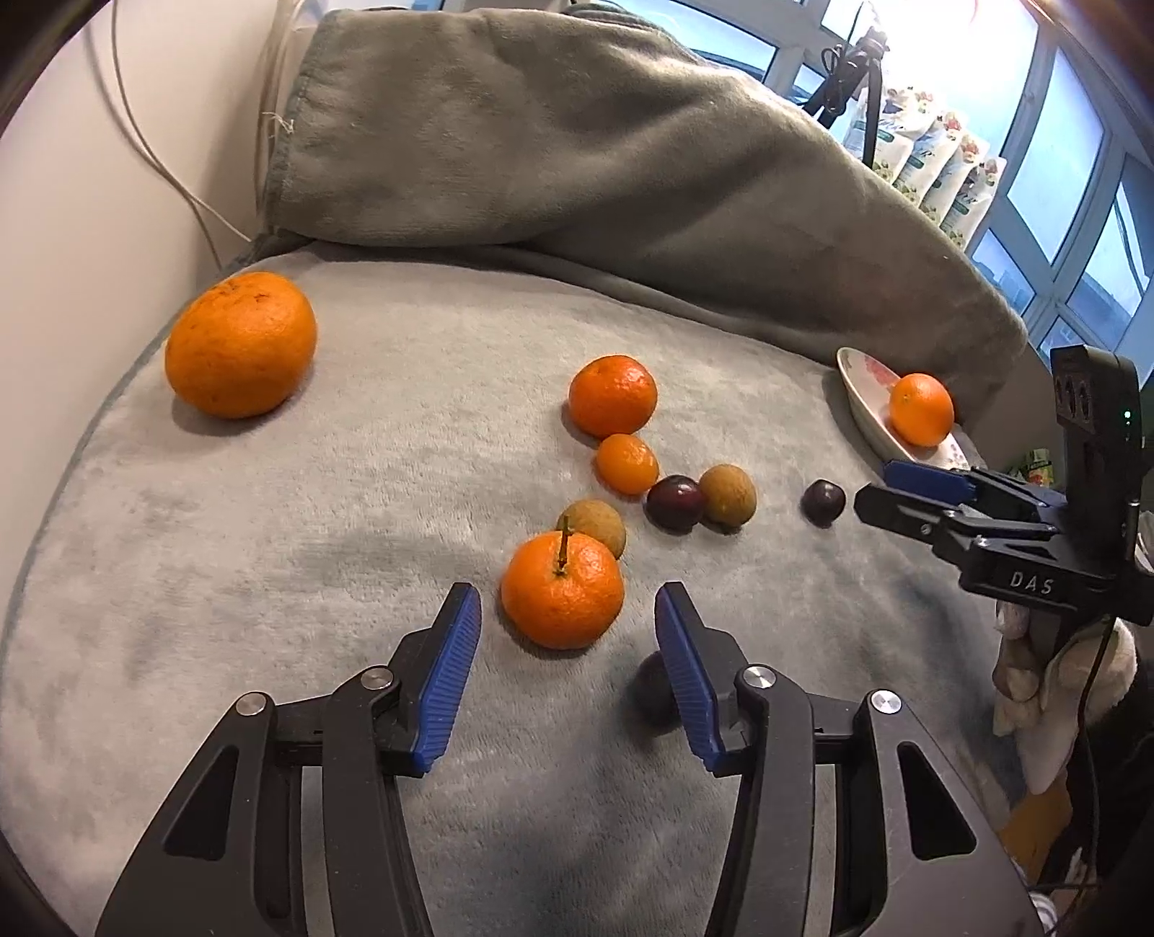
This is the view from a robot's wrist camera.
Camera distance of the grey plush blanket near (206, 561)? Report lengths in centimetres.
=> Around 11.2 centimetres.
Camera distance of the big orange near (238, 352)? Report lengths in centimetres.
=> Around 13.1 centimetres.
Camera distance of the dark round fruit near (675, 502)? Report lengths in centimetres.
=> Around 17.7 centimetres.
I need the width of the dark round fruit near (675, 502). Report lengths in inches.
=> Around 1.0 inches.
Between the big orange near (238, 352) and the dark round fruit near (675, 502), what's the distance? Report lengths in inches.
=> Around 7.3 inches.
